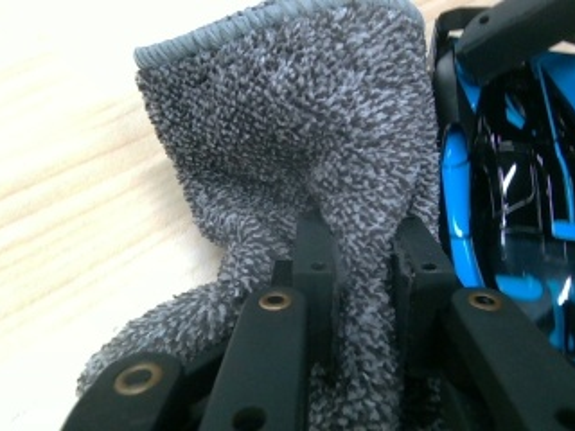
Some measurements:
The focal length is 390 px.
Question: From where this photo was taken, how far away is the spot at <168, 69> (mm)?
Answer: 89 mm

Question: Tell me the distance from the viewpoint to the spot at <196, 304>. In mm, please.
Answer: 84 mm

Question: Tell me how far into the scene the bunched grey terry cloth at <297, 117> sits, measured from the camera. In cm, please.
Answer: 7.8 cm

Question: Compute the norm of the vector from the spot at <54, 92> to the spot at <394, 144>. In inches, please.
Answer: 5.3 in

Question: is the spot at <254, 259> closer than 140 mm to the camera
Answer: yes

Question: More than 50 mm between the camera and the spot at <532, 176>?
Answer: yes

